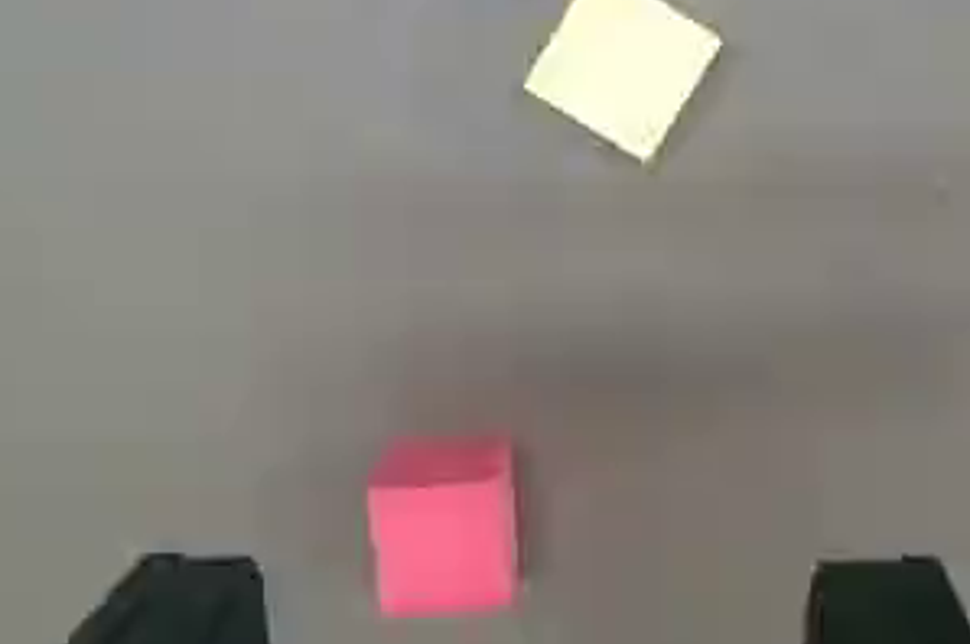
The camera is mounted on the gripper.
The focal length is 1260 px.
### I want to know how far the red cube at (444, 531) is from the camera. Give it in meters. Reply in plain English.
The camera sees the red cube at (444, 531) at a depth of 0.562 meters.

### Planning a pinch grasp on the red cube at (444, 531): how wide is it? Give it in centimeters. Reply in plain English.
A gripper closing on the red cube at (444, 531) needs an opening of about 6.7 centimeters.

